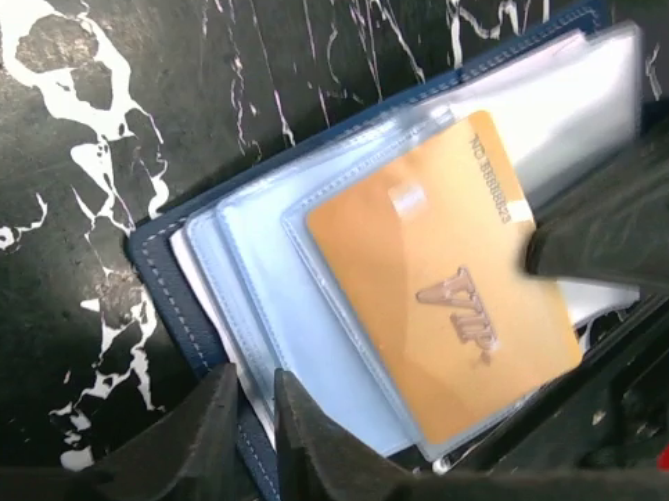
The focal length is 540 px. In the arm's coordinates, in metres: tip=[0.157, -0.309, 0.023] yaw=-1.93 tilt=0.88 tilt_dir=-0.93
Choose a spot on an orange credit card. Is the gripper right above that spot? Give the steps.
Orange credit card: pixel (421, 242)
Spot straight below the gripper: (246, 379)
Error right in the picture ≈ 0.038 m
Error up in the picture ≈ 0.038 m
Picture right, in the arm's axes = (cos(yaw), sin(yaw)) = (cos(-1.93), sin(-1.93)) = (-0.352, -0.936)
Picture up, in the arm's axes = (-sin(yaw), cos(yaw)) = (0.936, -0.352)
Move = error right · picture right + error up · picture up = 0.038 · (-0.352, -0.936) + 0.038 · (0.936, -0.352) = (0.022, -0.049) m
Goal = tip + move = (0.157, -0.309) + (0.022, -0.049) = (0.179, -0.358) m
Distance to move = √(0.022² + (-0.049)²) = 0.054 m
Lined up (within 0.02 m)? 0.054 ≥ 0.02, so no
